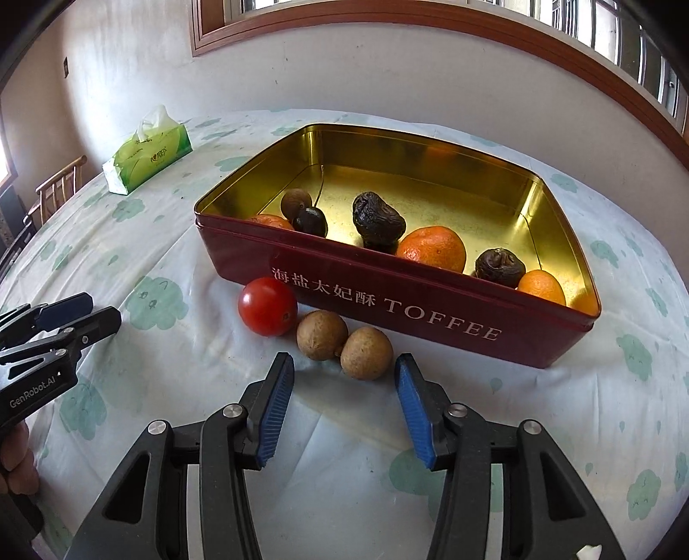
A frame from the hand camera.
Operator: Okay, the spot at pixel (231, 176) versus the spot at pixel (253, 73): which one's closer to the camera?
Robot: spot at pixel (231, 176)
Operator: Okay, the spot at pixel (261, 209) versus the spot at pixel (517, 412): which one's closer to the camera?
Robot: spot at pixel (517, 412)
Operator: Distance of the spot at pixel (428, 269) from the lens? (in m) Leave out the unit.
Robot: 0.103
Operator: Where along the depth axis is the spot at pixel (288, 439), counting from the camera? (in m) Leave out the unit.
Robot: 0.104
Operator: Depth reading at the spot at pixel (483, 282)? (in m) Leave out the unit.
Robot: 0.099
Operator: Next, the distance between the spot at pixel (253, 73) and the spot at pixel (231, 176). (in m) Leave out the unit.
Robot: 0.665
